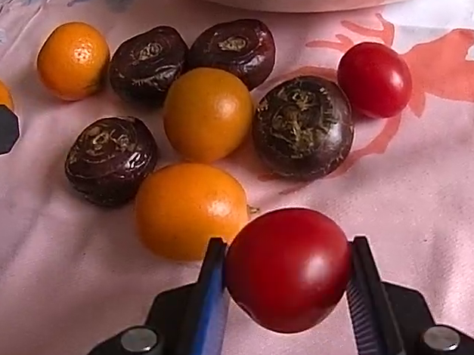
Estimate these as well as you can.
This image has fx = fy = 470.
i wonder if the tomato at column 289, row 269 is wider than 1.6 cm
yes
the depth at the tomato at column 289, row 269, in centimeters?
10.3 cm
